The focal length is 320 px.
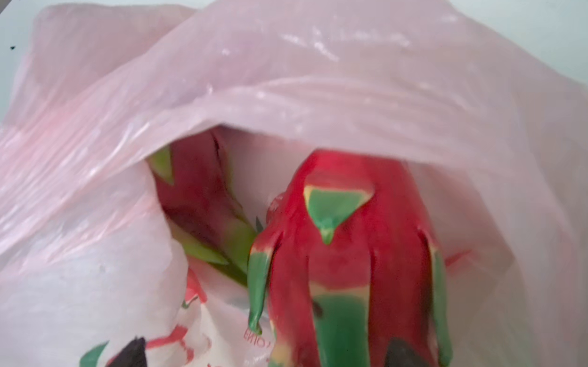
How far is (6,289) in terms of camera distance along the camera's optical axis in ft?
0.338

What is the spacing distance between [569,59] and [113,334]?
32.8 centimetres

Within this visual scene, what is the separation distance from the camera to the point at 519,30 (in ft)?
0.828

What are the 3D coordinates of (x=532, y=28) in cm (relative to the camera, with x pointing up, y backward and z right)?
(11.0, -25.2, 17.9)

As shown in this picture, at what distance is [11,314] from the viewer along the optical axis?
0.108 meters

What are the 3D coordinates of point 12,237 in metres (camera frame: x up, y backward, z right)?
(-0.016, -0.095, -0.090)

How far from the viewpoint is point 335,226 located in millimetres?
118

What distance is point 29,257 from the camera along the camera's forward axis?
0.100 meters

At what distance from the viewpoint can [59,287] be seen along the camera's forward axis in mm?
107

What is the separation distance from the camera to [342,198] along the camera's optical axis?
0.120m

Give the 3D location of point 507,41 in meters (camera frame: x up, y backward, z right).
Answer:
(0.101, -0.251, 0.160)

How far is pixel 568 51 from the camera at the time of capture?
24.5 cm

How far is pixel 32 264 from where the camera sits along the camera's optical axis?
101mm

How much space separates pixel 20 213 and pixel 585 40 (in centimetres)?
35.1
